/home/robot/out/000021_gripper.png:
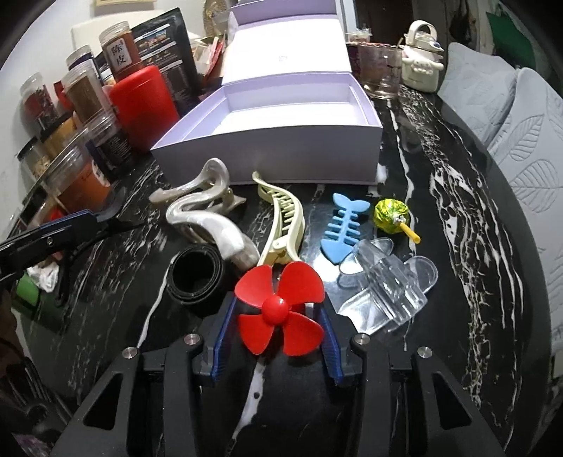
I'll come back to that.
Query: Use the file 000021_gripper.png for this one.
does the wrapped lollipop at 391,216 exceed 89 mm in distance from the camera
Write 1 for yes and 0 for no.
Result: 1
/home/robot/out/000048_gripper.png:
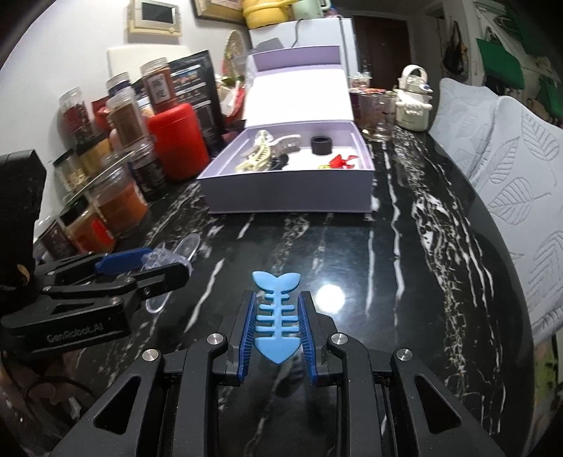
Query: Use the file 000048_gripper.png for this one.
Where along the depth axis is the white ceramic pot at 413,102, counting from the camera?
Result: 389 mm
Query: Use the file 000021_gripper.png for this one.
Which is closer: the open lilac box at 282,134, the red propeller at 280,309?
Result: the red propeller
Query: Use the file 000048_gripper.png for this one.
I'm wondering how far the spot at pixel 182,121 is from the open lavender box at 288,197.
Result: 270 mm
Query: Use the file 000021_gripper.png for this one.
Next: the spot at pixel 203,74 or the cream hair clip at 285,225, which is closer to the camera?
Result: the cream hair clip at 285,225
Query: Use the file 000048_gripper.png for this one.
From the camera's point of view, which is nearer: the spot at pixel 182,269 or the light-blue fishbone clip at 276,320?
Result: the light-blue fishbone clip at 276,320
